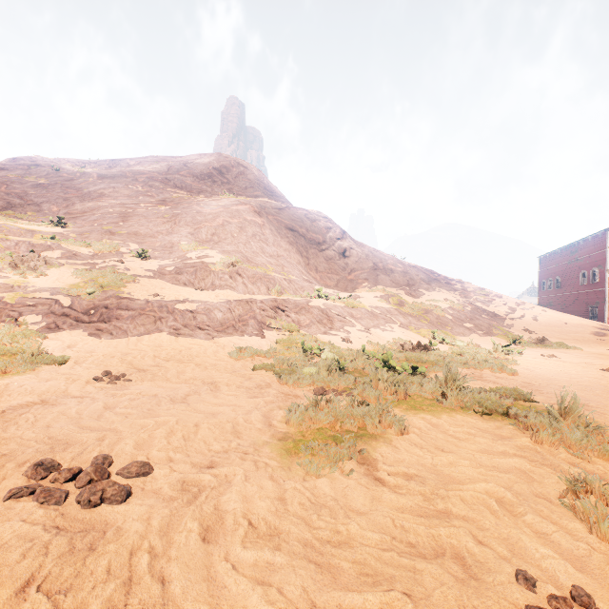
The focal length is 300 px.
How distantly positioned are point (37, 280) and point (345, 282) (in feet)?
56.8

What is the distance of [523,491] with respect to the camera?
2314mm

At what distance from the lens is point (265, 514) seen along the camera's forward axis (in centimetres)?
189

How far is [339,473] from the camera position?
96.2 inches

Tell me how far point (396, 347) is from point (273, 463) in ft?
28.5

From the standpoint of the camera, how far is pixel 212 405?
398cm

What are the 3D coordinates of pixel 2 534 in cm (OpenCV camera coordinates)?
(-165, 125, 166)

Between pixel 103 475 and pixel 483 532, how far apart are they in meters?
2.57

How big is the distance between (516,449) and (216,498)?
2.86 m

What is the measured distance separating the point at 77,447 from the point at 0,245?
12.9 meters

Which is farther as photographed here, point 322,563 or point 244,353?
point 244,353

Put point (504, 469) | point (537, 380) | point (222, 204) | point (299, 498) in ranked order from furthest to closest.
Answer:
point (222, 204) > point (537, 380) > point (504, 469) > point (299, 498)

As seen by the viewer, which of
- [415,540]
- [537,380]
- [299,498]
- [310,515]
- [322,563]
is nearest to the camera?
[322,563]

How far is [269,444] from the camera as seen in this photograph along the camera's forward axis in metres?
2.88

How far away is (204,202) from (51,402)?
20.3 m

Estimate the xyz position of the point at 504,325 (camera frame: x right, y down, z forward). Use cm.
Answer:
(1247, 133, 1895)

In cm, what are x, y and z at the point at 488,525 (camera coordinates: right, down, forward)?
(116, 139, 191)

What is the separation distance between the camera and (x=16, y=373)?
4.96m

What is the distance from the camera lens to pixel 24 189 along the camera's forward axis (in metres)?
21.1

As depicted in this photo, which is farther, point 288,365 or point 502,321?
point 502,321

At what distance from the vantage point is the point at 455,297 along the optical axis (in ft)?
73.6

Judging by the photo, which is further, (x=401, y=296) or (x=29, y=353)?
(x=401, y=296)

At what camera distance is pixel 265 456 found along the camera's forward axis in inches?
106
